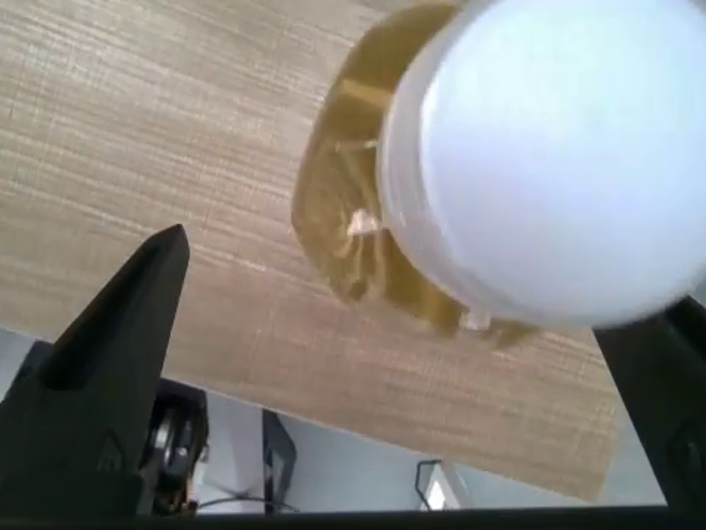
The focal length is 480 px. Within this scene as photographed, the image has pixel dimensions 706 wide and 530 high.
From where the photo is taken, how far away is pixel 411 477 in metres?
1.035

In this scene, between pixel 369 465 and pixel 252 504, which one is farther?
pixel 369 465

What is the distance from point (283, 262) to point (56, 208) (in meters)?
0.106

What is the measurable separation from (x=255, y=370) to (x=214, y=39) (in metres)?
0.154

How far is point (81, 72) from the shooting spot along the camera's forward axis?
21.2cm

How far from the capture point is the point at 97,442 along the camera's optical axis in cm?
7.2

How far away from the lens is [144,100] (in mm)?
215

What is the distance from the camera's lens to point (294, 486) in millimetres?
1010

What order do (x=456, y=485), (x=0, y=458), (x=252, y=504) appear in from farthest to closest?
(x=456, y=485) > (x=252, y=504) > (x=0, y=458)

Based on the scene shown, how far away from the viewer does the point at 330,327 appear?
22.8cm

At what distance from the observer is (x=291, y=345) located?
22.7 cm

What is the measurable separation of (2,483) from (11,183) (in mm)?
200

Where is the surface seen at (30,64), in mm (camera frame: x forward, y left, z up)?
(209, 146, 91)

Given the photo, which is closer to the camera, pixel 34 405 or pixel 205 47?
pixel 34 405

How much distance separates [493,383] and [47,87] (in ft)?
0.821

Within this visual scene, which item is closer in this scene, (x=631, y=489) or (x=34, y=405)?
(x=34, y=405)

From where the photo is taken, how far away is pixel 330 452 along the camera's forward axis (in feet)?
3.328

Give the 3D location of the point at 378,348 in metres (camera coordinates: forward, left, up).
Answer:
(0.231, -0.012, -0.040)

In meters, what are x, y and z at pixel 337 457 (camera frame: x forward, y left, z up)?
(1.017, 0.033, -0.406)

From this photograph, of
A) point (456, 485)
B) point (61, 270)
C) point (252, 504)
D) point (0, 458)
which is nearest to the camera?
point (0, 458)

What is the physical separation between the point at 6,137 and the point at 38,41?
4.6cm

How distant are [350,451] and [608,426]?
84.0 cm

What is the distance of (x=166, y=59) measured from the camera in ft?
0.703
